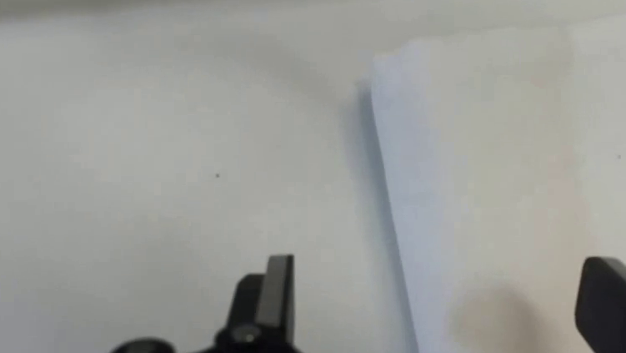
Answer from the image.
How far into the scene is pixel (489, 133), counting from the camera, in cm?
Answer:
22.4
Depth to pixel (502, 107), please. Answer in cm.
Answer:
22.7
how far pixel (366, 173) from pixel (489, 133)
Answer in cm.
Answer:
4.8
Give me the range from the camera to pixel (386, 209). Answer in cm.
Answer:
23.6
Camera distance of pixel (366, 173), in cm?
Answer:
23.9
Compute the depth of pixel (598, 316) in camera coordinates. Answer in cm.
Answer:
15.0
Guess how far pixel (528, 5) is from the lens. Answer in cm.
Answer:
26.7
